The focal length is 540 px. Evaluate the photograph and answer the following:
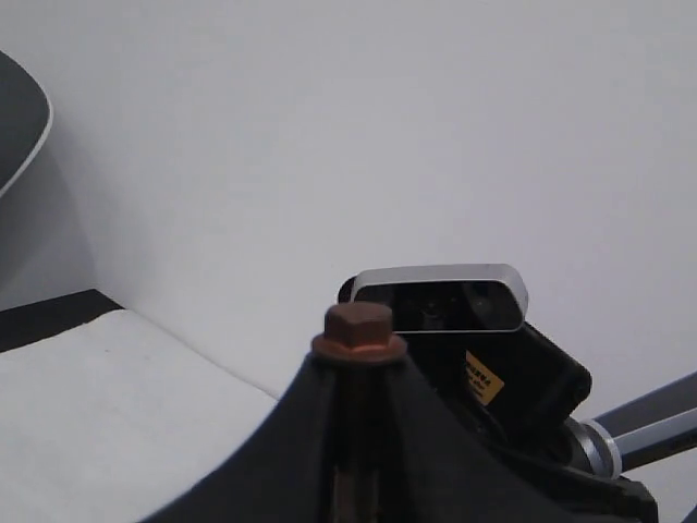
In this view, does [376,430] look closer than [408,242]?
Yes

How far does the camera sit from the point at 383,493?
106mm

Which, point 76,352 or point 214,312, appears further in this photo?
point 214,312

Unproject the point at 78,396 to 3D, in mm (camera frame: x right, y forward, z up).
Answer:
(-293, 587, -171)

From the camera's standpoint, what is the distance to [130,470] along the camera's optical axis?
0.531 metres

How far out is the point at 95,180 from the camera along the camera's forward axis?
78.8 cm

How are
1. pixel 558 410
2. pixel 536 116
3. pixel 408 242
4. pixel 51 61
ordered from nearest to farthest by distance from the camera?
pixel 558 410
pixel 536 116
pixel 408 242
pixel 51 61

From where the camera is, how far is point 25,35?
77.3 centimetres

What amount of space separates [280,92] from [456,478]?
0.668m

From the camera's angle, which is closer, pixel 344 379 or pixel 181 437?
pixel 344 379

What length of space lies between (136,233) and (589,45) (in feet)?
2.085

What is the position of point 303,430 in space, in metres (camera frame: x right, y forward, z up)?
(-0.007, 0.083, -0.030)

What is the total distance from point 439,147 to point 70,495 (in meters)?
0.515

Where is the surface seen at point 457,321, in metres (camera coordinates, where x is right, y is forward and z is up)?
(0.045, 0.224, -0.035)

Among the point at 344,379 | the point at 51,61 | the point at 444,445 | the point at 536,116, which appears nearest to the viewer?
the point at 444,445

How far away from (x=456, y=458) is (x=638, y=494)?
140 millimetres

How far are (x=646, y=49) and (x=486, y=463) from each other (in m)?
0.603

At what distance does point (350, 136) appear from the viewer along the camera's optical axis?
26.75 inches

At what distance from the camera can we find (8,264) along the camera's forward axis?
837 mm

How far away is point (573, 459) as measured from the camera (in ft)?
0.863

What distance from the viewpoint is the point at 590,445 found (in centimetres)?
27.4

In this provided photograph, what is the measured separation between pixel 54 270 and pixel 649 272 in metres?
0.813

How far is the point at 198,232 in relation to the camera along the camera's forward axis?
2.502ft
